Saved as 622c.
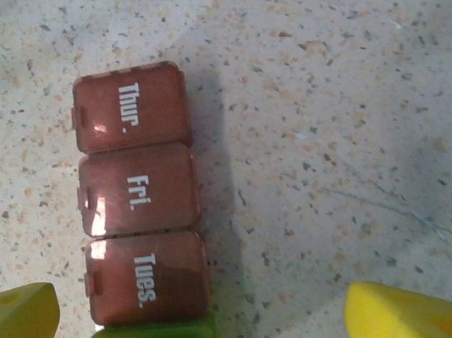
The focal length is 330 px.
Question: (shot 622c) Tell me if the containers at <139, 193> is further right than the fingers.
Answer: no

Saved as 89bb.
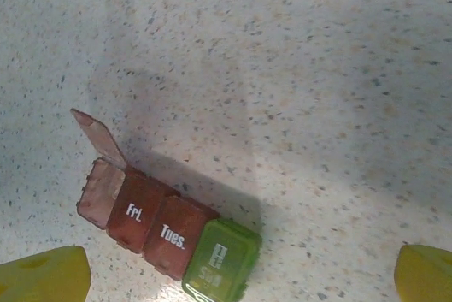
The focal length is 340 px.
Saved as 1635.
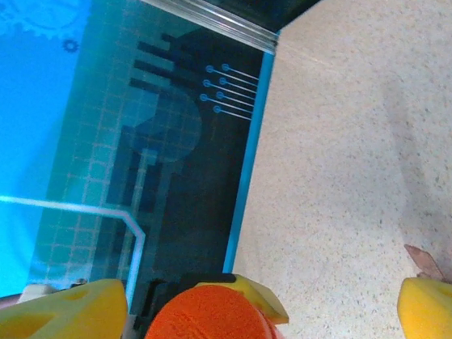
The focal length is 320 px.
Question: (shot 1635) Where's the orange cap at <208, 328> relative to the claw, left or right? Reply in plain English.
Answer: Left, I think.

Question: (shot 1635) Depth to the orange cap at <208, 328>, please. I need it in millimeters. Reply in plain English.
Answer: The depth is 117 millimetres.

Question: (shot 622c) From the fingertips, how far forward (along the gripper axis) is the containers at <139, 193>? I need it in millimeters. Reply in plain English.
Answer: Looks like 28 millimetres.

